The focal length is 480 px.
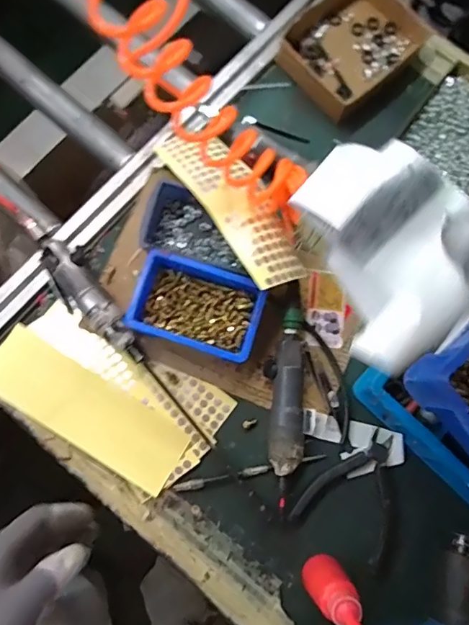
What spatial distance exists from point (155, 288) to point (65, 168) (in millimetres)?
478

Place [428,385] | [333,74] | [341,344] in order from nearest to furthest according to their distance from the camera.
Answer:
[428,385] → [341,344] → [333,74]

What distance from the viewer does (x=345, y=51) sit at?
27.09 inches

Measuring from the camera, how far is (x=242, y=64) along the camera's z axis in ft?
2.31

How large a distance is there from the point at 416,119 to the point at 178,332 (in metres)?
0.43

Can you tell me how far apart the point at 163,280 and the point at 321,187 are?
0.31 meters

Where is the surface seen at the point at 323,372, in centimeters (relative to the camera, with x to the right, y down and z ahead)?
(10.8, 7.4, 59.0)

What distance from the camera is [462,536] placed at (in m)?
0.54

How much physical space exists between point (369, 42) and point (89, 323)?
55.2cm

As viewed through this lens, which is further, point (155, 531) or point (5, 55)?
point (5, 55)

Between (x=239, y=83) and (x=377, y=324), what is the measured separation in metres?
0.54

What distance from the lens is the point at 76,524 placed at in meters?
0.39

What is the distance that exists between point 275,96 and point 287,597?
0.64 meters

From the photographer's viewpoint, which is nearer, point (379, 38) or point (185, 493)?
point (185, 493)

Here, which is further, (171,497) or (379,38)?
(379,38)

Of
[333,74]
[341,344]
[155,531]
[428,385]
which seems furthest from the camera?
[333,74]

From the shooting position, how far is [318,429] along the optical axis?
58.0 cm

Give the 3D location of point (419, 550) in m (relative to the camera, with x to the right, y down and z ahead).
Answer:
(0.216, 0.279, 0.564)

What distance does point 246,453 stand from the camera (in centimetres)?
58.2

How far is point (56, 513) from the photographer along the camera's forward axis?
0.38 metres

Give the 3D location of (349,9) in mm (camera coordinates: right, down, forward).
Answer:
(164, -431, 696)

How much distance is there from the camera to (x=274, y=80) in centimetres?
68.2

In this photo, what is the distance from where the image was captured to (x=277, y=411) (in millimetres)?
568
